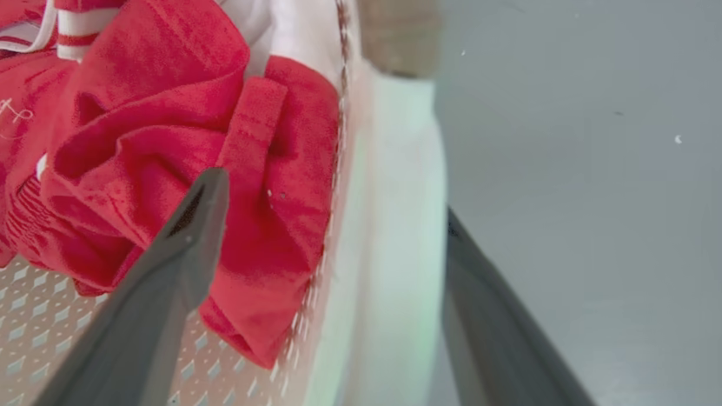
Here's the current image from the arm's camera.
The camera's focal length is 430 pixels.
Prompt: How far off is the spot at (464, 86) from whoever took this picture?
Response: 21.6 centimetres

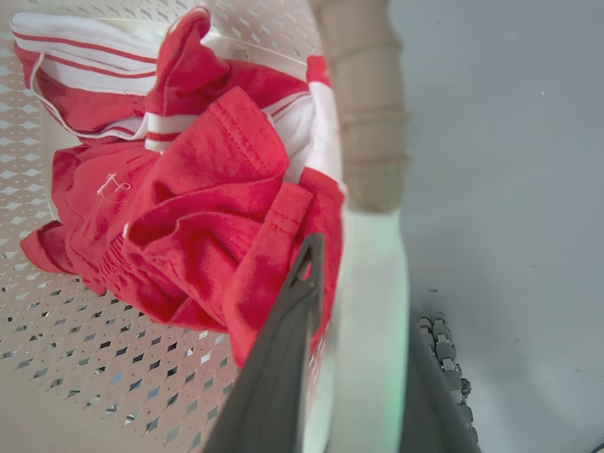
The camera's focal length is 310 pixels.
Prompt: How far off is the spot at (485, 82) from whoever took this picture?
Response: 36.4 centimetres

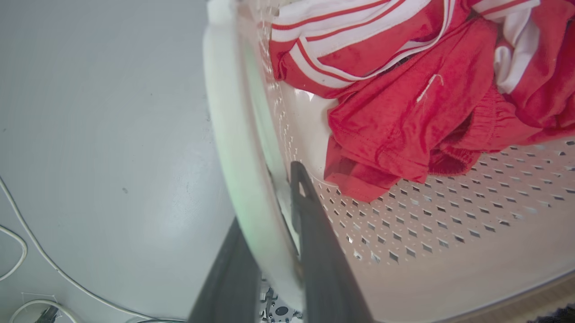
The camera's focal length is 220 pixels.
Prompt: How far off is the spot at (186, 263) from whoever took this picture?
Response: 42.4 centimetres

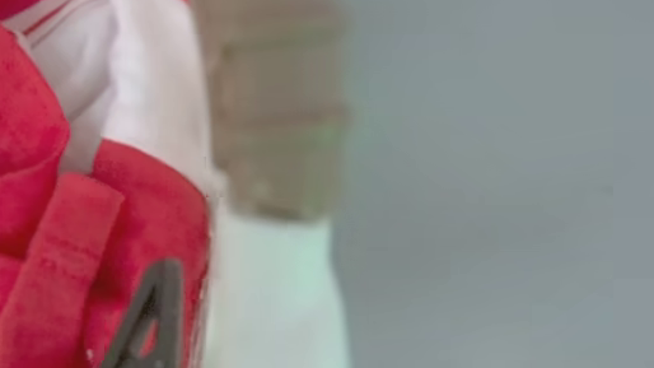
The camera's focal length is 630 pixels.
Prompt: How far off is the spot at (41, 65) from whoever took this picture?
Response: 15.8 centimetres

